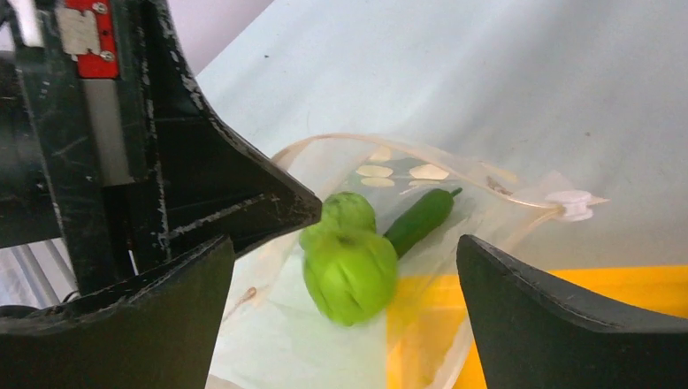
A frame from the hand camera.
- Between the surface at (x=218, y=250) and the cucumber at (x=419, y=217), which is nearer the lens?
A) the cucumber at (x=419, y=217)
B) the surface at (x=218, y=250)
- B
- What distance is the green round fruit at (x=350, y=269) from the camera at?
A) 279 millimetres
B) 180 millimetres
C) 116 millimetres
- A
- is the camera less than 650 millimetres away from the surface at (x=305, y=102)
A) No
B) Yes
- B
- In terms of distance from the camera, does the surface at (x=210, y=339) exceed the surface at (x=167, y=38)?
A) No
B) Yes
- B
- Between the surface at (x=164, y=295) and the surface at (x=523, y=64), how much farther out is the latter?
A) 162 millimetres
B) 346 millimetres
- B
- What distance is the surface at (x=158, y=117) from the camera at?
A) 59 millimetres
B) 119 millimetres
- B
